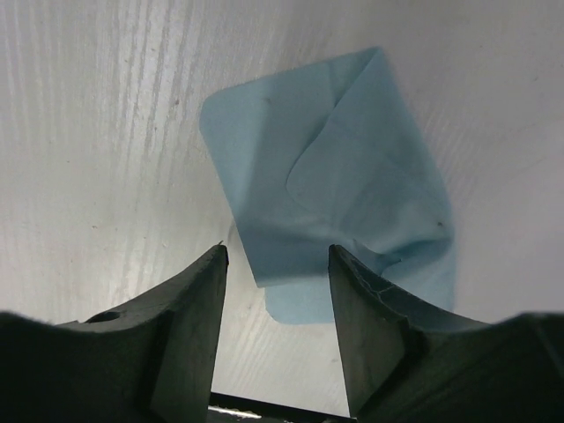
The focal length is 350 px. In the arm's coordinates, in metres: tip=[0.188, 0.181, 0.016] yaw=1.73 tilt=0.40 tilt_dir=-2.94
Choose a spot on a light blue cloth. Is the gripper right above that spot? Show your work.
Light blue cloth: at (323, 162)
Where the gripper would land: (278, 240)
Offset right in the picture ≈ 0.018 m
Offset up in the picture ≈ 0.038 m
Picture right, in the arm's axes = (cos(yaw), sin(yaw)) = (cos(1.73), sin(1.73)) = (-0.159, 0.987)
Picture up, in the arm's axes = (-sin(yaw), cos(yaw)) = (-0.987, -0.159)
Move = offset right × picture right + offset up × picture up = 0.018 × (-0.159, 0.987) + 0.038 × (-0.987, -0.159) = (-0.040, 0.012) m
Target = tip + move = (0.188, 0.181) + (-0.040, 0.012) = (0.148, 0.193) m
Distance to move = √((-0.040)² + 0.012²) = 0.042 m
Lined up (within 0.02 m)? 0.042 ≥ 0.02, so no
